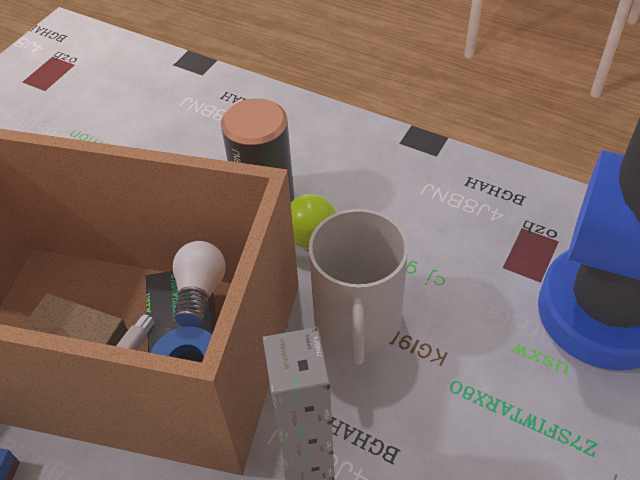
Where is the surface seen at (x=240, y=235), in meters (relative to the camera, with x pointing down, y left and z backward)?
(-0.004, 0.073, -0.684)

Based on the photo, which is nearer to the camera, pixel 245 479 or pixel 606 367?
pixel 245 479

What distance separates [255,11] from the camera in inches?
93.97

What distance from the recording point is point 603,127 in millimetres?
2001

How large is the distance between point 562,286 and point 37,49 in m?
0.752

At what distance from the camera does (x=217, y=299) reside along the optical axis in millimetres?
740

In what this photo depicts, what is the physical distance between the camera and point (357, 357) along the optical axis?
2.072ft

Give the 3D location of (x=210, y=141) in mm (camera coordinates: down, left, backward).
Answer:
(-118, 131, -886)

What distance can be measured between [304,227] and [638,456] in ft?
1.194

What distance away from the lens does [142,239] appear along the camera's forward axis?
726 mm

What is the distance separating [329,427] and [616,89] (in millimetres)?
1868

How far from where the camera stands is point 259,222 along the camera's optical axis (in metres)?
0.582

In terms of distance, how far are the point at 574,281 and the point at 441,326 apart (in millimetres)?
132

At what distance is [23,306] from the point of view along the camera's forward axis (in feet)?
2.436

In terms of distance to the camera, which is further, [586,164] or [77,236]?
[586,164]

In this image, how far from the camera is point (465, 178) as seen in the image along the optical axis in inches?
32.85

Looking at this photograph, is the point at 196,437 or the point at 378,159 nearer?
the point at 196,437
